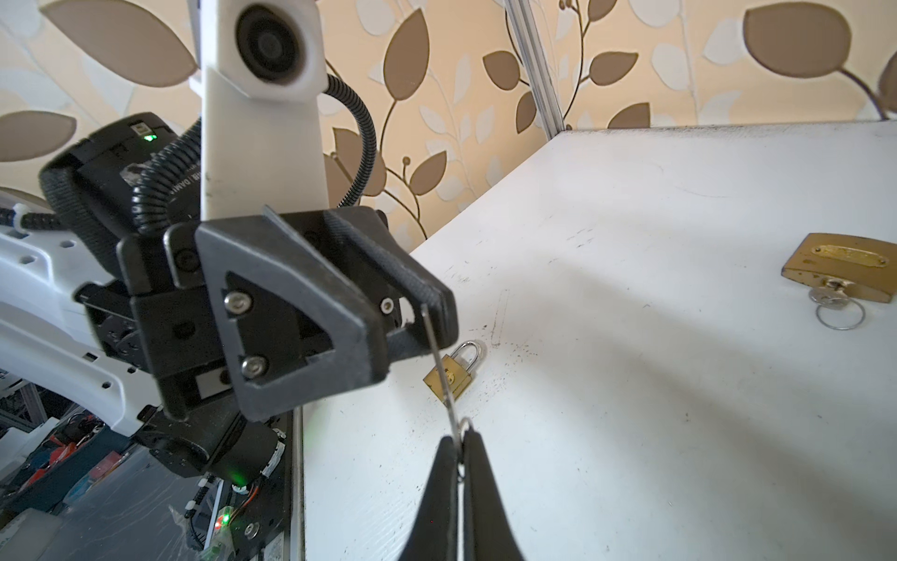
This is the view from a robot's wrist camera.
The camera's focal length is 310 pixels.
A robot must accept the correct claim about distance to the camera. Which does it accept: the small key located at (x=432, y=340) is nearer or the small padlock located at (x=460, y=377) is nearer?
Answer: the small key is nearer
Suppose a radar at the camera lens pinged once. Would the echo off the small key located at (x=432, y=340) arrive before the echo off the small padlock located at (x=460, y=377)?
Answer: yes
